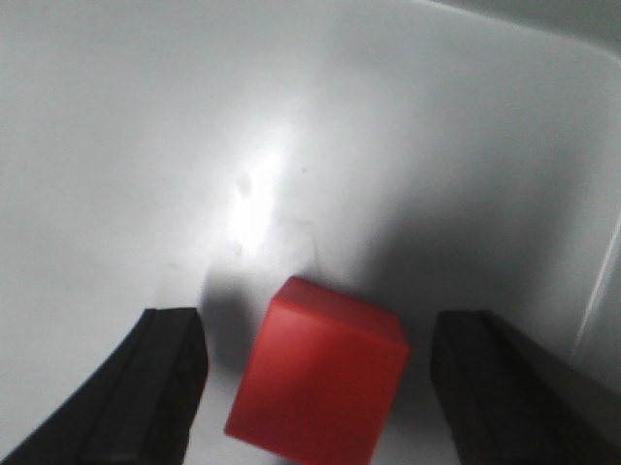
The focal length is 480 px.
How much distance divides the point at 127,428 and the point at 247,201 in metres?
0.077

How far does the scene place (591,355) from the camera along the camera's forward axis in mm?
136

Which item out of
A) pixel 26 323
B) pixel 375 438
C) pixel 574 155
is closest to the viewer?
pixel 375 438

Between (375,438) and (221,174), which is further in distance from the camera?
(221,174)

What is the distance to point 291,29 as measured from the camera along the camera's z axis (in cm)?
14.5

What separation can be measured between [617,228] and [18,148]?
0.599 ft

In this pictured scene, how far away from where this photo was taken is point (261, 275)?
14.8 centimetres

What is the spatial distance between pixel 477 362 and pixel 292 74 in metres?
0.095

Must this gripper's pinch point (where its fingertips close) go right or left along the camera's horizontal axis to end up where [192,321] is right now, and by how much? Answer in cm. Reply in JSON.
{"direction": "left", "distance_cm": 2.8}

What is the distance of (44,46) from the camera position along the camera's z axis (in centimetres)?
15.6

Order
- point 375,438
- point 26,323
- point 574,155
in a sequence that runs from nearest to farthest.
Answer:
point 375,438, point 574,155, point 26,323

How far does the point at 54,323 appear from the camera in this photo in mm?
156

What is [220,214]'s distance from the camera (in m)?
0.149

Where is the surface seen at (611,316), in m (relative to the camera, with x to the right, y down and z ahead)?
(0.085, 0.028, 0.135)

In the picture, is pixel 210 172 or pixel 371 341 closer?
pixel 371 341

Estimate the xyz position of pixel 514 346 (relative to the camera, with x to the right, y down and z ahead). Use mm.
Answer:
(41, 26, 95)

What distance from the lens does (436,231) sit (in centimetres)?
14.1

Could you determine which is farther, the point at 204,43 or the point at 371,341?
the point at 204,43

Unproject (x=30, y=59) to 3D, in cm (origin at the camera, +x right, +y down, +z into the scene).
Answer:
(-8.9, -5.0, 15.6)

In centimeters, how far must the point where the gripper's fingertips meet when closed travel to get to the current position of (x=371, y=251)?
3.6

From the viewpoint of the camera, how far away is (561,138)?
0.450 feet

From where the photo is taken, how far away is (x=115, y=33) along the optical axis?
0.153 metres

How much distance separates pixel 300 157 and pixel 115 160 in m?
0.059

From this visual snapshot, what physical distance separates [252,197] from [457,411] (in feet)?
0.266

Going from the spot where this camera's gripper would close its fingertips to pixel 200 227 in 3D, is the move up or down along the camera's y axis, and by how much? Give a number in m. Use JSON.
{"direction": "up", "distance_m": 0.027}

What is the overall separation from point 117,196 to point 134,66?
0.135 feet

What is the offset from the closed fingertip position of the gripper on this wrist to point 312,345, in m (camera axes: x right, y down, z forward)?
(0.001, 0.000, -0.010)
